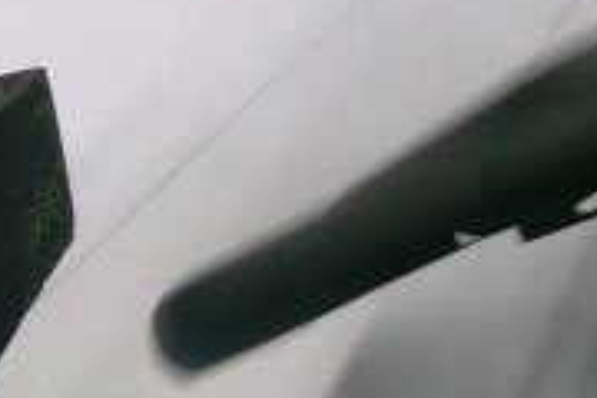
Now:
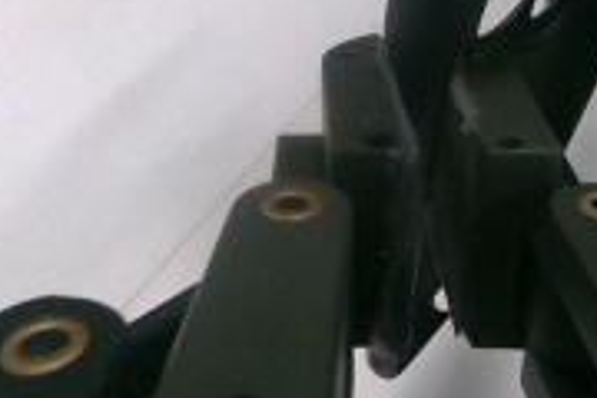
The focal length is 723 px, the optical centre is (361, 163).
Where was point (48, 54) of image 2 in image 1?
out of view
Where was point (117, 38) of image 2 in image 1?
[22, 35]
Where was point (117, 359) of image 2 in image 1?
on the gripper
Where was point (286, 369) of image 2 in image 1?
on the gripper
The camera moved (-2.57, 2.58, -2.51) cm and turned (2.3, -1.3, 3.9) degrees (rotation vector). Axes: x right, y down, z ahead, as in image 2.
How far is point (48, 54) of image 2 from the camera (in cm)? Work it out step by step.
In image 1: out of view, so can't triangulate
Estimated depth ≈ 31.4 cm
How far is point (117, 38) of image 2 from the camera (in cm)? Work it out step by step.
In image 1: (22, 35)
Lens distortion: small
With the camera's turn undone = (22, 35) rotated by (-2.3, 1.3, -3.9) degrees = (37, 88)
Parallax in x = 37 - 117 = -80 px
Pixels from centre = 37 - 361 = -324 px
Depth = (focal length × move right - pixels from centre × move ahead) / parallax = (723 × (-2.57) - (-324) × (-2.51)) / (-80) = (-1858.11 - 813.24) / (-80) = -2671.35 / (-80) = 33.4 cm
